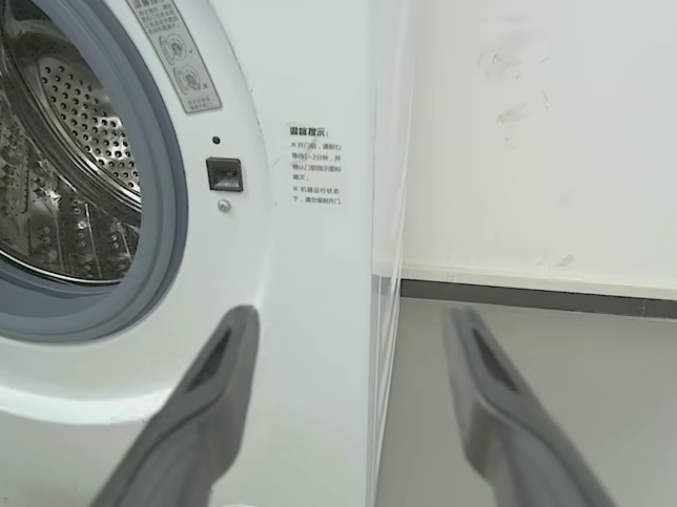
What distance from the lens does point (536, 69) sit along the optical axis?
0.803 metres

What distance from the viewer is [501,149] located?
0.876 m

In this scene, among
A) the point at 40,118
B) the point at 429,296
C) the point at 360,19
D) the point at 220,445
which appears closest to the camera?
the point at 220,445

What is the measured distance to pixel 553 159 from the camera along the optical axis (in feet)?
2.836

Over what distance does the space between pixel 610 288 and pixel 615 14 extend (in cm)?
46.1

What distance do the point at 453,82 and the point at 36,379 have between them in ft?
2.312

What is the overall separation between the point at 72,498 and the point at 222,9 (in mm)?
543

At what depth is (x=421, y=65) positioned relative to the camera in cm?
83.3

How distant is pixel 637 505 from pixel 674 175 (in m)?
0.517

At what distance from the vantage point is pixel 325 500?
0.475 m

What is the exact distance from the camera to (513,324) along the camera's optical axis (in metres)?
0.974

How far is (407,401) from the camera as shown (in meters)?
0.816

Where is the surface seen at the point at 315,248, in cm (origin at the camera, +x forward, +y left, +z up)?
(33.7, 1.5, 0.4)

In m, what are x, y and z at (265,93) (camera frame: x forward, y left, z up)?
(0.294, 0.041, 0.088)

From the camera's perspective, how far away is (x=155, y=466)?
2.86 inches

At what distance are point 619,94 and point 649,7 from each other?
12.0 cm

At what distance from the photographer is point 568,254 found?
37.16 inches

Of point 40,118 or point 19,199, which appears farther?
point 40,118

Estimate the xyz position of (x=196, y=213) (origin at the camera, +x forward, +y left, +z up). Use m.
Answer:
(0.365, 0.100, 0.028)

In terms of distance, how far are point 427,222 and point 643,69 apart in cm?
40.7

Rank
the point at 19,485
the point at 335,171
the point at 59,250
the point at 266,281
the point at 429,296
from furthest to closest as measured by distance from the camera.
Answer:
the point at 429,296 > the point at 59,250 > the point at 19,485 > the point at 266,281 > the point at 335,171

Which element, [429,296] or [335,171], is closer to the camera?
[335,171]

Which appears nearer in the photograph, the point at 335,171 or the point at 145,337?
the point at 335,171
